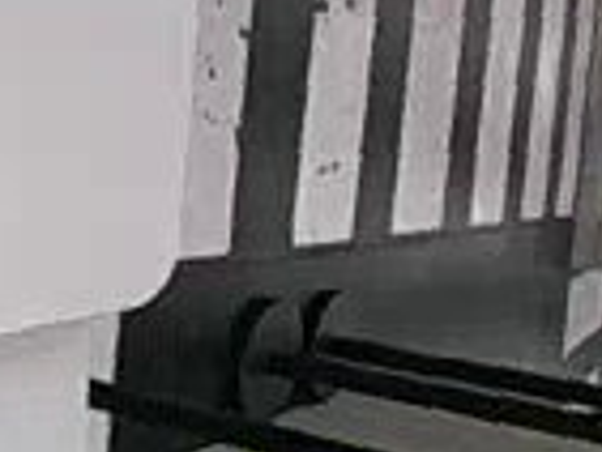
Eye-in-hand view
pixel (467,23) distance to camera:
3.6 metres
shallower of pixel (582,206) and pixel (262,313):
pixel (262,313)
distance camera to pixel (125,53):
0.5 metres
camera depth of pixel (313,364):
2.3 metres
pixel (347,368) range from camera:
2.2 metres
distance camera to pixel (207,343):
2.1 metres
